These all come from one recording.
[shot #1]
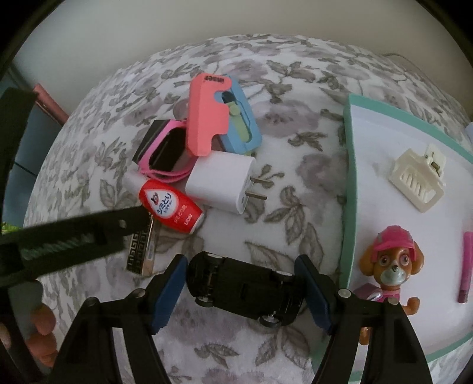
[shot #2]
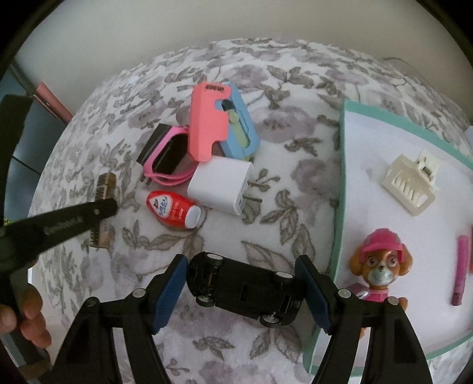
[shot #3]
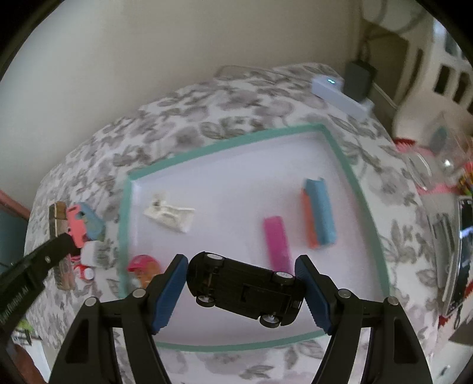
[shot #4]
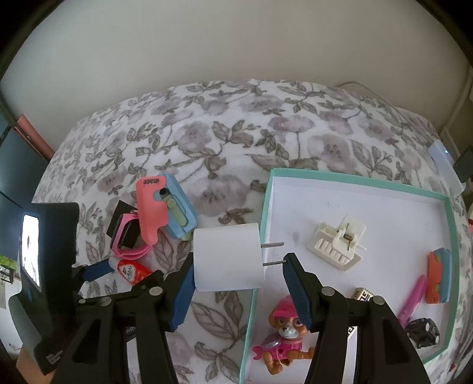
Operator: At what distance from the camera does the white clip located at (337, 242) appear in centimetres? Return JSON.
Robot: {"value_cm": 13.1}
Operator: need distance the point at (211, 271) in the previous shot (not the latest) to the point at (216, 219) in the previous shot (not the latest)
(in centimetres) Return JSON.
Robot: {"value_cm": 11.4}
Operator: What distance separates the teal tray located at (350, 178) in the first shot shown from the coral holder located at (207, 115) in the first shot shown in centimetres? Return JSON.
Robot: {"value_cm": 11.6}
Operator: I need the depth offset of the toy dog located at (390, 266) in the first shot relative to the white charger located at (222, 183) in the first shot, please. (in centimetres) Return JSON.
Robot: {"value_cm": -4.8}
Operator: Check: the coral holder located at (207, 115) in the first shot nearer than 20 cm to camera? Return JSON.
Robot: {"value": true}
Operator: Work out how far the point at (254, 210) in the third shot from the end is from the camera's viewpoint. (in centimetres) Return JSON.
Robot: {"value_cm": 15.2}
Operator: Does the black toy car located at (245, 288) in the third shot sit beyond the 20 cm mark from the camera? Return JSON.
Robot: {"value": false}
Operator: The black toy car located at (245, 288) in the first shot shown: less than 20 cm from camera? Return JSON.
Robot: {"value": true}
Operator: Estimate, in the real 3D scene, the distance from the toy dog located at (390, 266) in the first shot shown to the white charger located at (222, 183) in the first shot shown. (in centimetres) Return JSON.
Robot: {"value_cm": 12.4}
